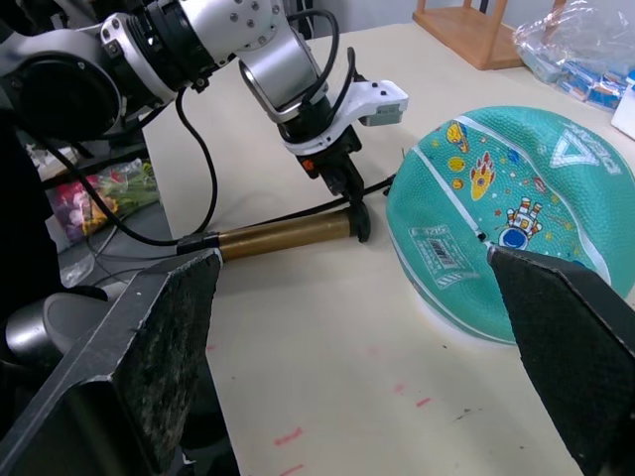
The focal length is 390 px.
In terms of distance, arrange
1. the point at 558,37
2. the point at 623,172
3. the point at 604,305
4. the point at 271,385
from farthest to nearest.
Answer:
the point at 558,37 > the point at 271,385 > the point at 623,172 > the point at 604,305

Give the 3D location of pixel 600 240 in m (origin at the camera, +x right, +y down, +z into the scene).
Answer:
(0.161, 0.003, 0.217)

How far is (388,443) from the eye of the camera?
0.264 metres

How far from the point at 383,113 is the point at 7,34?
29.3 centimetres

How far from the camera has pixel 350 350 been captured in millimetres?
314

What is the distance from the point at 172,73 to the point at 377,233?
0.238 m

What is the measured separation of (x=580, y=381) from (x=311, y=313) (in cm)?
27.9

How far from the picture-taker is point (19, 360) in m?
0.351

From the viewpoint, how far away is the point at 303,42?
0.304 metres

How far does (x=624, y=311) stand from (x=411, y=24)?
0.941 meters

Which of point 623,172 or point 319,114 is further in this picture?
point 319,114

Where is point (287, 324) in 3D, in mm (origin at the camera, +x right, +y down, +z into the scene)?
(-27, 78, 331)

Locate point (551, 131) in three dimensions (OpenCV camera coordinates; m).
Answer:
(0.147, -0.065, 0.241)

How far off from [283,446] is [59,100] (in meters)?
0.285

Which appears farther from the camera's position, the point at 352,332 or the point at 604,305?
the point at 352,332

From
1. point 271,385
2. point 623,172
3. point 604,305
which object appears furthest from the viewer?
point 271,385

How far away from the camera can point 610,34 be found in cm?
58.9

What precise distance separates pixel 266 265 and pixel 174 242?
0.335 ft

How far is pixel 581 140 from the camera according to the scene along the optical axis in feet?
0.764

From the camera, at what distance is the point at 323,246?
0.392 meters

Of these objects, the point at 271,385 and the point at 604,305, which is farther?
the point at 271,385

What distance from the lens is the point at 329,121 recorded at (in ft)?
1.122

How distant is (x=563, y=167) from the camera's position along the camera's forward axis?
232 millimetres
